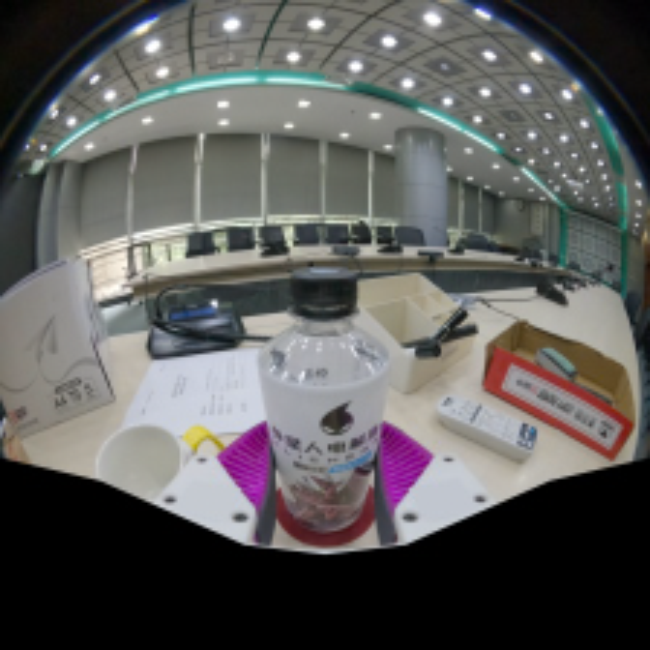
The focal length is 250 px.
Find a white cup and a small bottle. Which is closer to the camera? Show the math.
White cup: at (140, 462), depth ≈ 13.7 cm
Small bottle: at (323, 381), depth ≈ 9.2 cm
Compare the depths: 9.2 < 13.7
Closer to the camera: small bottle
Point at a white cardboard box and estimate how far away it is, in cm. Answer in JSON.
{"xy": [396, 309], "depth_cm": 41.3}
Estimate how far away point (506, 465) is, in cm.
18.9
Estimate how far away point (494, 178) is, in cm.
526.6
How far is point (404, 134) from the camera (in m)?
3.52
